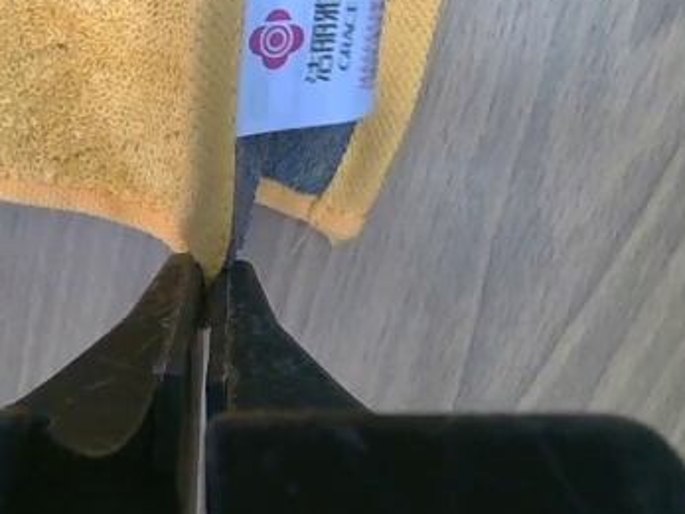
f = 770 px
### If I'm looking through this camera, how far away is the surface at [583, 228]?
around 17.1cm

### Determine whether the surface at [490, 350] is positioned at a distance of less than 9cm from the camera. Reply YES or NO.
NO

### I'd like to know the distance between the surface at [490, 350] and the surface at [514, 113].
around 5.8cm

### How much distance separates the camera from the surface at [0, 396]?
around 19.4cm

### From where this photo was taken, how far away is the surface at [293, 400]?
around 8.1cm

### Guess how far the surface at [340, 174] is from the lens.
around 16.0cm

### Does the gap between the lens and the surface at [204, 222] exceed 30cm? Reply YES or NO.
NO

